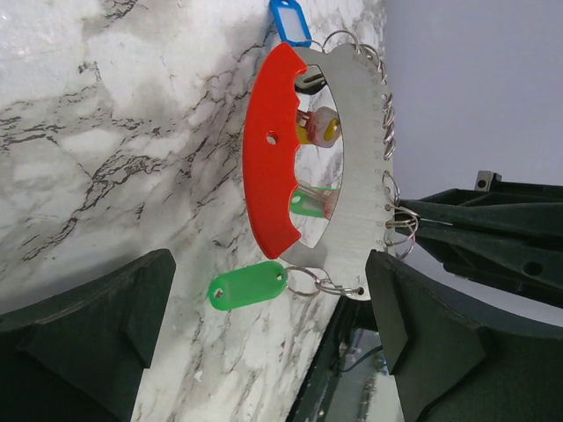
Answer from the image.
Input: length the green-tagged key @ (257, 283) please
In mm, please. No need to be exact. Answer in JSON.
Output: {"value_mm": 44}
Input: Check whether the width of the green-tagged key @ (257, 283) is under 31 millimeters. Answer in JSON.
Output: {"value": true}
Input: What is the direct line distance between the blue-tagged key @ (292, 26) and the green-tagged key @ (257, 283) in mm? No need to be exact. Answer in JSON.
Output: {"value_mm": 176}
